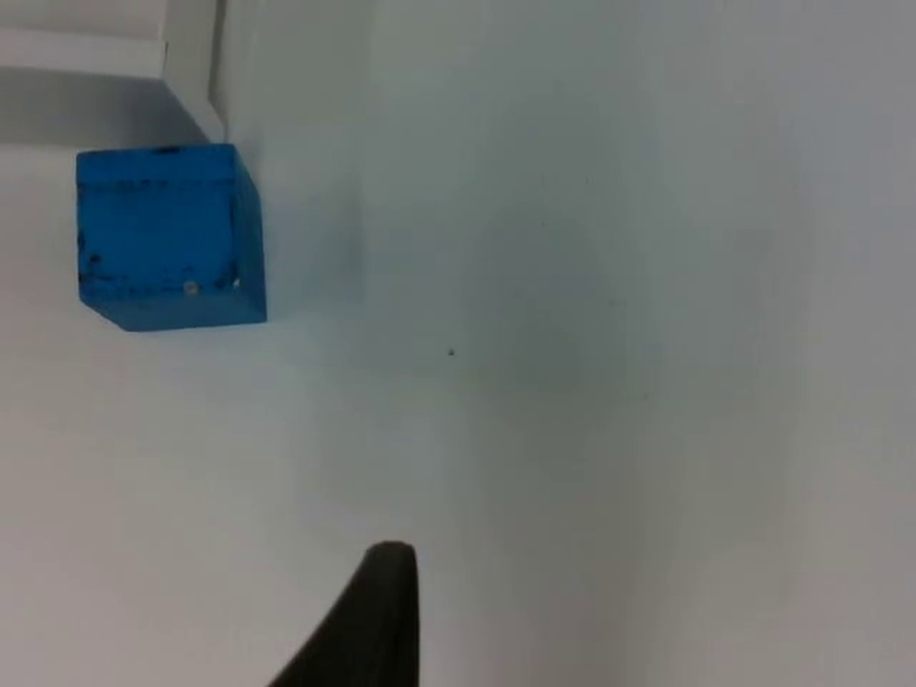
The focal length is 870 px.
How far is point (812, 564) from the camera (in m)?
0.32
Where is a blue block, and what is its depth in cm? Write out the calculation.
Pixel: (171, 236)
Opposite edges: (165, 148), (174, 328)
Apparent span = sqrt((174 - 165)^2 + (328 - 148)^2) = 180 px
Physical span: about 6.3 cm
Depth = focal length * physical span / apparent span = 870 * 6.3 / 180 = 30.4 cm
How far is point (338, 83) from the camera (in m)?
0.34
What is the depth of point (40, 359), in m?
0.32
